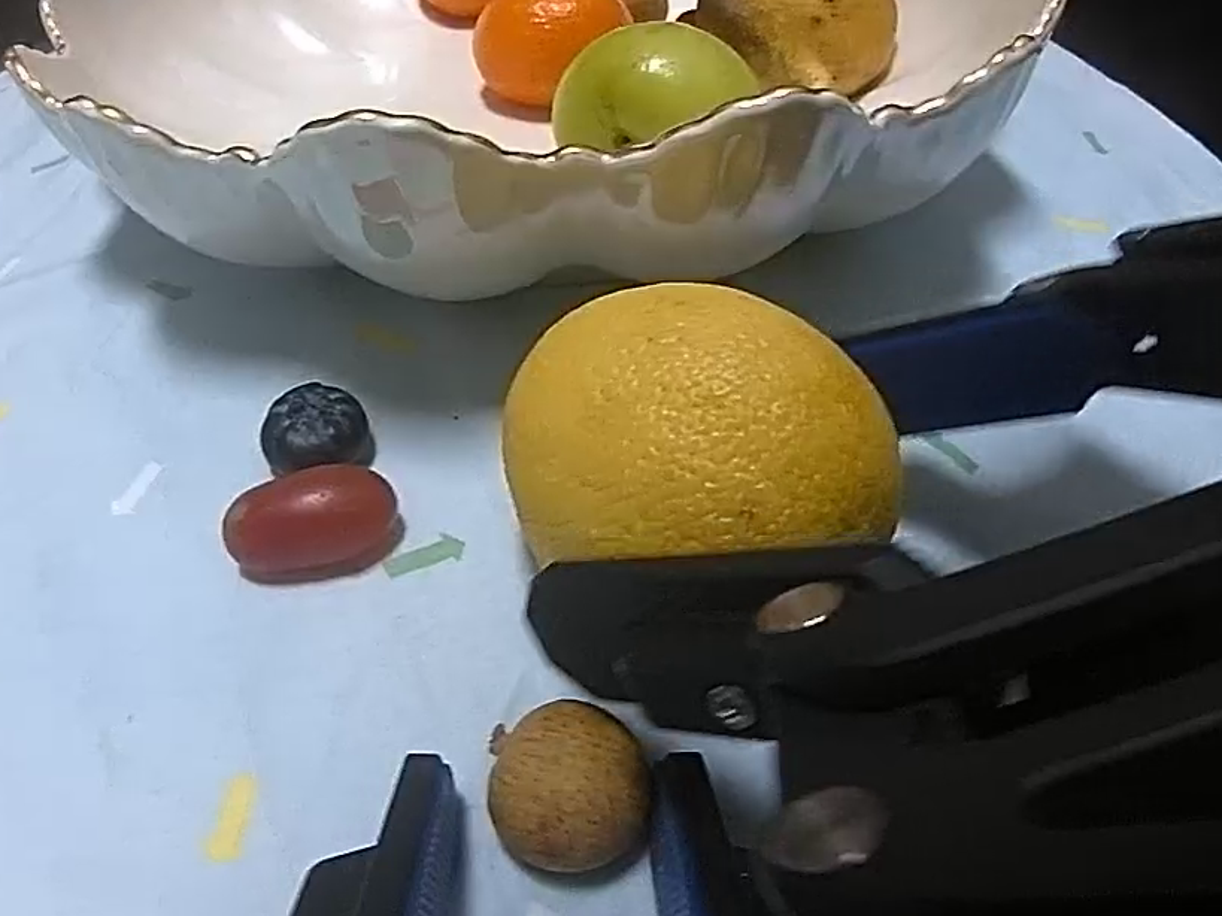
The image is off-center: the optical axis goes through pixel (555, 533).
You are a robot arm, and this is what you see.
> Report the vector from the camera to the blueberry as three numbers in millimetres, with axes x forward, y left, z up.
(165, 43, 23)
